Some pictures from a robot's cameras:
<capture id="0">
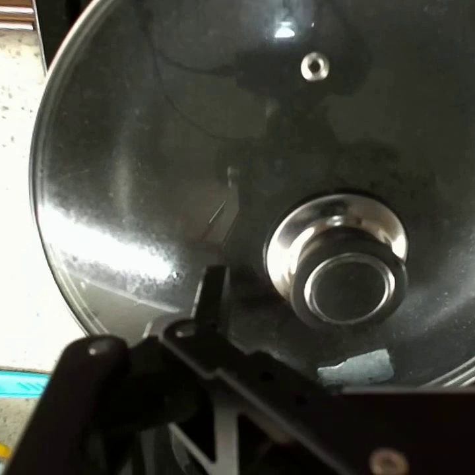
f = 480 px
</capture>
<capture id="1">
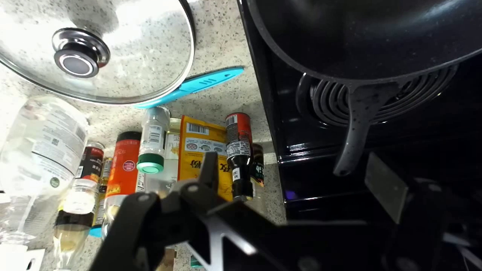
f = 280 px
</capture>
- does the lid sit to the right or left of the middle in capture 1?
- left
